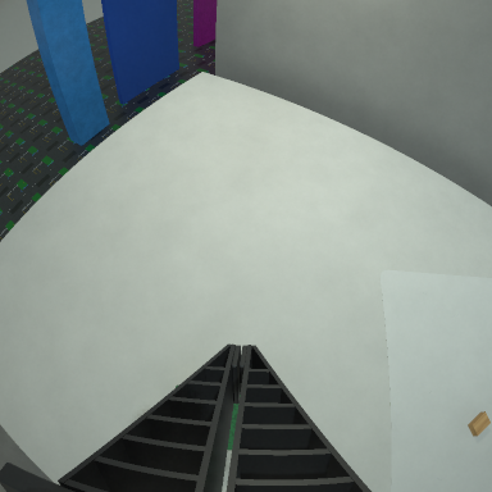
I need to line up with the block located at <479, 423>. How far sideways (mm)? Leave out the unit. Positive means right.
294

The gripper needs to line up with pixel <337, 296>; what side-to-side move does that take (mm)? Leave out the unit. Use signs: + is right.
98

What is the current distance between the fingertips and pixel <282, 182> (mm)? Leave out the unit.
413

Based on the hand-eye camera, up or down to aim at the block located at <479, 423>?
down

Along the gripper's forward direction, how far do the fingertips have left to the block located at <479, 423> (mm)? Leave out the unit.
151

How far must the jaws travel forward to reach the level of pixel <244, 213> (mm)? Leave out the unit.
356

